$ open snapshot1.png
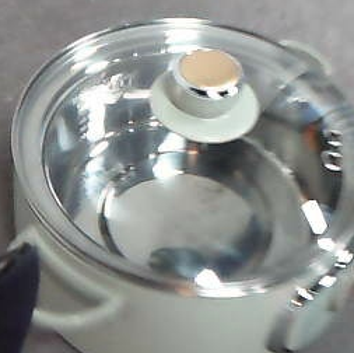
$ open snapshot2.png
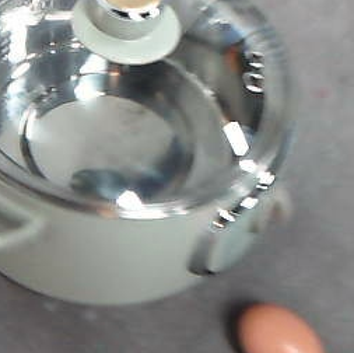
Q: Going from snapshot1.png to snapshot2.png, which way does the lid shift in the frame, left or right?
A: left
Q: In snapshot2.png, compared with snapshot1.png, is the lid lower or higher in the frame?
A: higher
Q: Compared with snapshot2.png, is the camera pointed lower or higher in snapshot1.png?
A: higher
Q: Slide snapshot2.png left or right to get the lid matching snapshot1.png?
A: right
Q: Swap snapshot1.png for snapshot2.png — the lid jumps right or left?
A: left
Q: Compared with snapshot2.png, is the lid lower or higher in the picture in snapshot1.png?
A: lower
